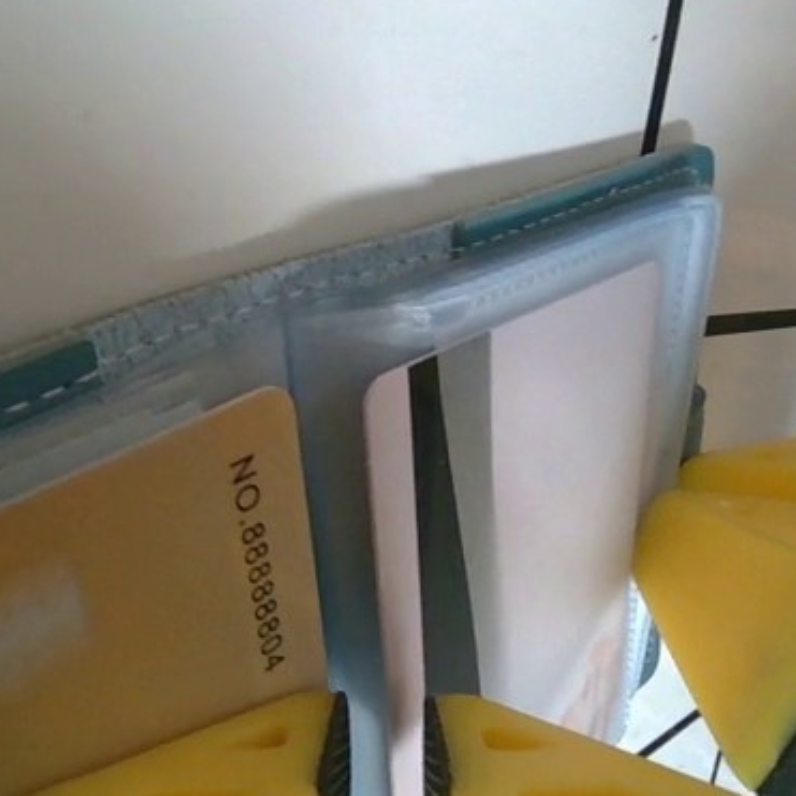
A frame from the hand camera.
the yellow-orange card seen at (16, 655) left/right from fingers = 29 mm to the left
the greyish card seen at (552, 462) left/right from fingers = 22 mm to the right
the card holder seen at (573, 204) left/right from fingers = 25 mm to the right
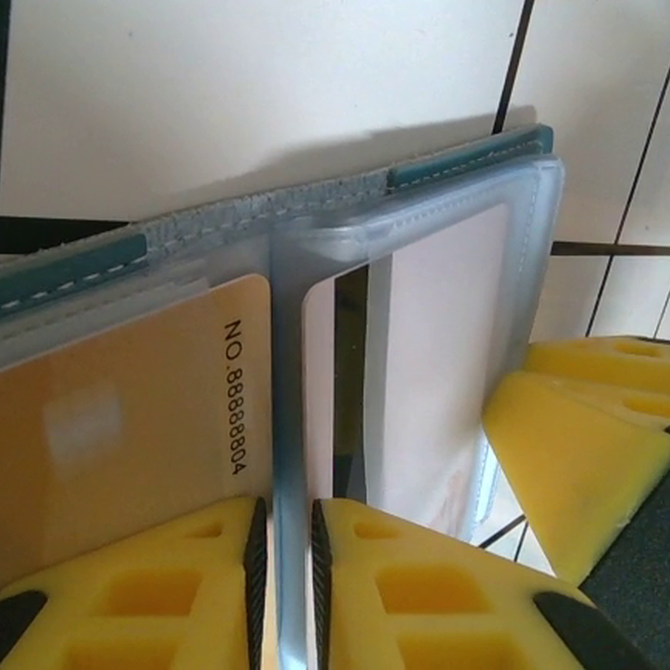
the yellow-orange card seen at (54, 456) left/right from fingers = 25 mm to the left
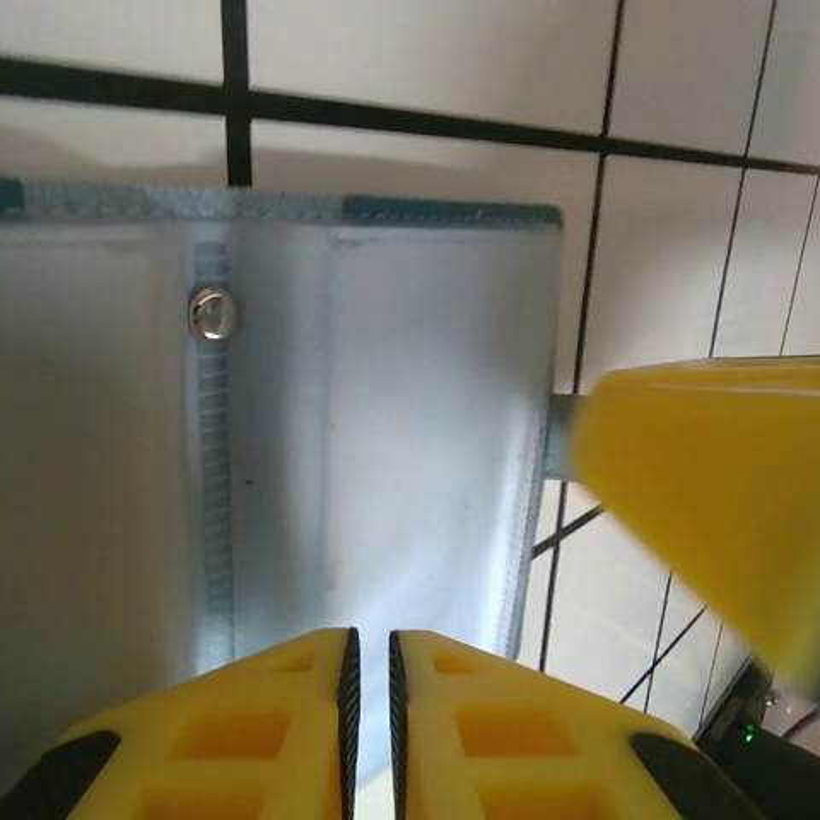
the card holder seen at (335, 427) left/right from fingers = 6 mm to the left
